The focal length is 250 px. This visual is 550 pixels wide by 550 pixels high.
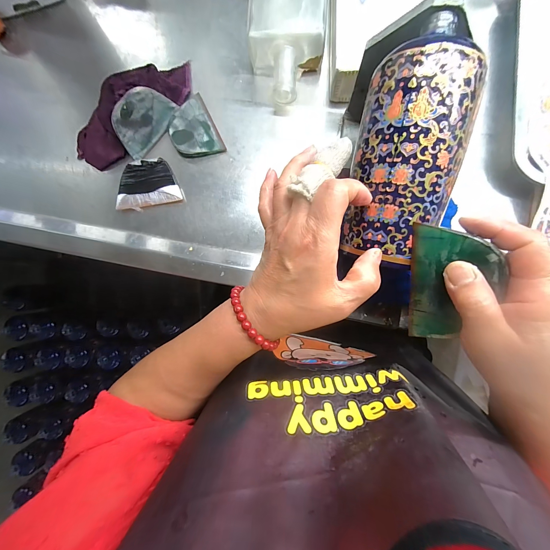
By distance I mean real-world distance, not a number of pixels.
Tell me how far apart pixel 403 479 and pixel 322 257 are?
0.126m

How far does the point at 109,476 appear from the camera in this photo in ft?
0.564

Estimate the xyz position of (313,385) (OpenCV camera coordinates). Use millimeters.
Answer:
(33, 94, 217)

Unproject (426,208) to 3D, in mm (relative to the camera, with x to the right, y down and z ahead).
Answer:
(114, -50, 192)

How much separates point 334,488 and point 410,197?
0.198 metres

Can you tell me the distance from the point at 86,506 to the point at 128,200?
30.2 centimetres

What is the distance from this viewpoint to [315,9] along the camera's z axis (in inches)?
11.20

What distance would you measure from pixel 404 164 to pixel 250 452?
22.7cm

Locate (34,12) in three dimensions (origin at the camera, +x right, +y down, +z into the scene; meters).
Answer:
(-0.346, -0.378, 0.366)

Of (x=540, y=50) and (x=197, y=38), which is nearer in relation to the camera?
(x=540, y=50)

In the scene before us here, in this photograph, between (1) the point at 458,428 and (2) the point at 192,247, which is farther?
(2) the point at 192,247

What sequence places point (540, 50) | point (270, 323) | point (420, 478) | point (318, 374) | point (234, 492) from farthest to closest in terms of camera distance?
point (540, 50)
point (318, 374)
point (270, 323)
point (234, 492)
point (420, 478)

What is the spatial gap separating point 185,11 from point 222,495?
0.544 meters

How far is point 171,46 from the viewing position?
0.347 meters

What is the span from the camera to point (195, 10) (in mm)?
351

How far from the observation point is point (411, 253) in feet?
0.665

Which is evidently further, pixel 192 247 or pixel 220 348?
pixel 192 247

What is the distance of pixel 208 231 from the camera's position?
32.5 cm

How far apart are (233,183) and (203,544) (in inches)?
12.66

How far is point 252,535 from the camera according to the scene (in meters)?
0.132

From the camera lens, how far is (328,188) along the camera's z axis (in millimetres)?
171

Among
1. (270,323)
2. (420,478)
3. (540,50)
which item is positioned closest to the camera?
(420,478)

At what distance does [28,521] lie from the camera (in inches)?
5.85
